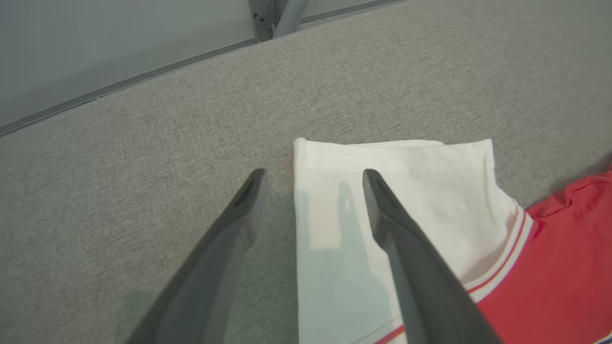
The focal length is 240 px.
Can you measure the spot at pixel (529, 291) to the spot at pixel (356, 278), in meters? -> approx. 0.105 m
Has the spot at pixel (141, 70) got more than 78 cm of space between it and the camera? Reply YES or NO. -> NO
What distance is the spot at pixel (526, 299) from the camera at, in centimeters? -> approx. 13.5 cm
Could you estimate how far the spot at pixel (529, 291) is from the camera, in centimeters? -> approx. 13.6 cm
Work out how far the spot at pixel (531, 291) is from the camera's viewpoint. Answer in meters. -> approx. 0.136 m
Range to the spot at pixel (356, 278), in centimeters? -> approx. 13.3 cm
